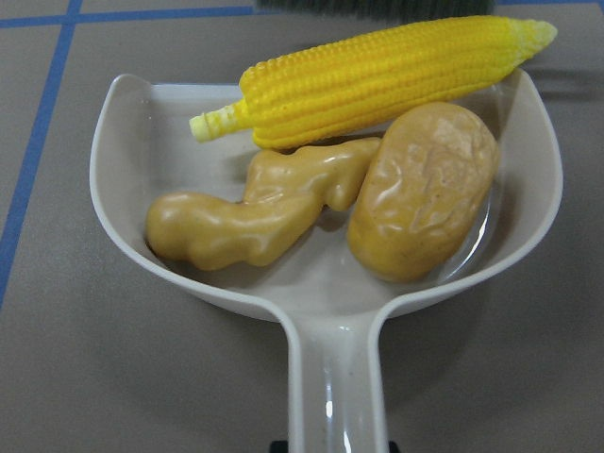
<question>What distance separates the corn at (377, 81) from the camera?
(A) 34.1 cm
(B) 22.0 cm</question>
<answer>B</answer>
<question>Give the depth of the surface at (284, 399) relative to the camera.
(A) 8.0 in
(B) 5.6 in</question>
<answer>A</answer>
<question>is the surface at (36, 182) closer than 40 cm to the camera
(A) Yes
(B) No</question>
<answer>A</answer>
